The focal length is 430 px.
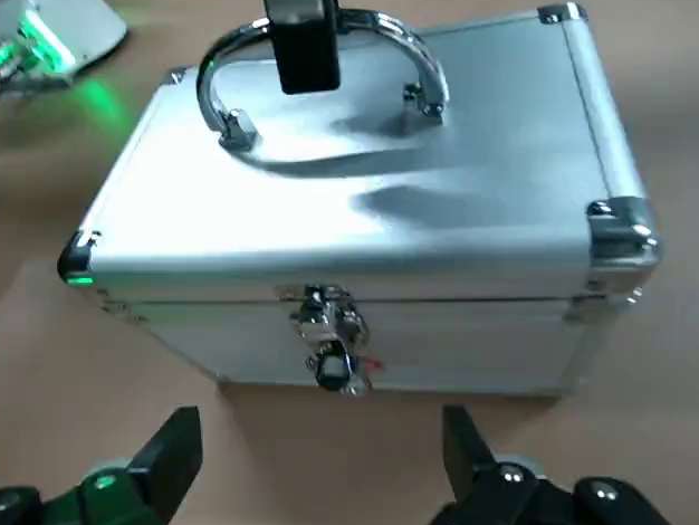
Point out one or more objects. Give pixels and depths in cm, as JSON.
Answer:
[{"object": "latch", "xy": [328, 326], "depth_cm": 18.6}]

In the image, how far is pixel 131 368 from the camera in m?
0.346

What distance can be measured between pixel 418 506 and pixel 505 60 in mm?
240

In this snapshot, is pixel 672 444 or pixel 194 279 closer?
pixel 194 279

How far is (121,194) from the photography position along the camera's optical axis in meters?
0.211

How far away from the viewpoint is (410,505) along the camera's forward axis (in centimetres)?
24.6

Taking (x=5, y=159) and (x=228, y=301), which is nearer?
(x=228, y=301)

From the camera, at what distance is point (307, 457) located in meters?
0.275

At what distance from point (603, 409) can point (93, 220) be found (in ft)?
0.965

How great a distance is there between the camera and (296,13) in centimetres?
13.3

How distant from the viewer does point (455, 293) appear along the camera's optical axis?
0.168 metres

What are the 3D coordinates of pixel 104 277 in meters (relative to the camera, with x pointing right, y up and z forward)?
(-0.109, -0.007, 0.191)

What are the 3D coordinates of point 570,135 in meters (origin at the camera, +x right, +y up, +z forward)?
(0.086, 0.050, 0.168)

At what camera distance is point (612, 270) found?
146mm

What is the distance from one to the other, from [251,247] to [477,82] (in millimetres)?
126

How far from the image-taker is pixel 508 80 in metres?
0.193

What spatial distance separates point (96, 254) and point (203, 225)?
0.052 metres

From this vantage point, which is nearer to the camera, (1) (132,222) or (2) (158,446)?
(2) (158,446)
